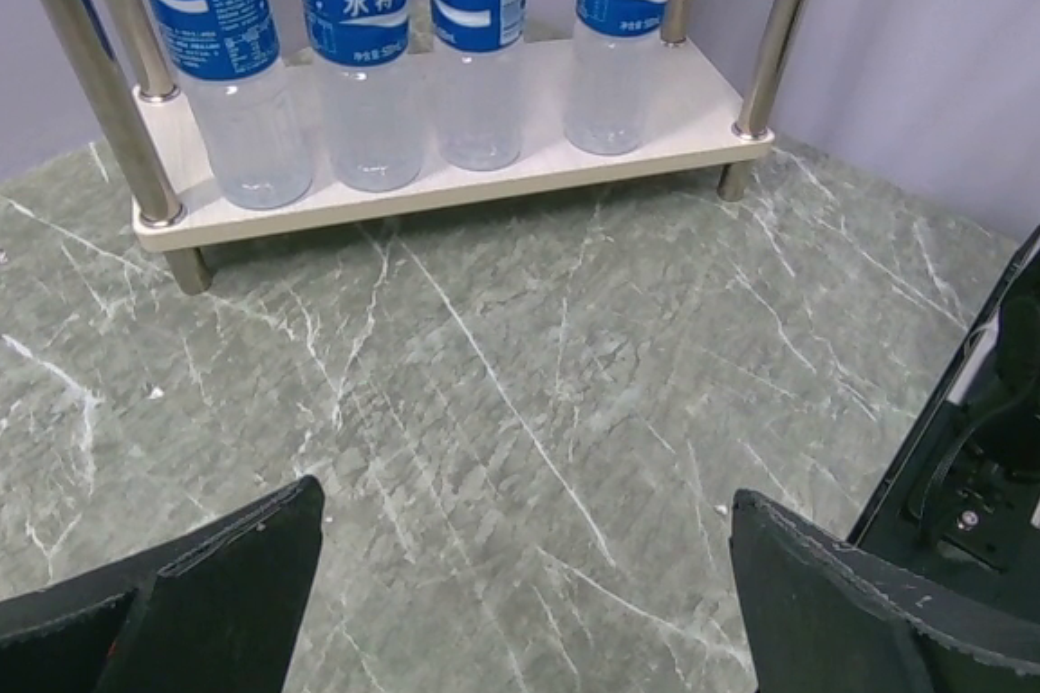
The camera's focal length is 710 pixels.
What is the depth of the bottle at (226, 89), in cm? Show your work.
Real size ≈ 6.0 cm
Endpoints: (189, 100), (285, 73)
Size in pixels = √((285 - 189)² + (100 - 73)²) = 100 px
Depth = focal length · real size / size in pixels = 710 · 6.0 / 100 = 42.6 cm
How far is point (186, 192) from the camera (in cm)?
49.7
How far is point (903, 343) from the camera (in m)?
0.554
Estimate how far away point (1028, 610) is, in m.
0.422
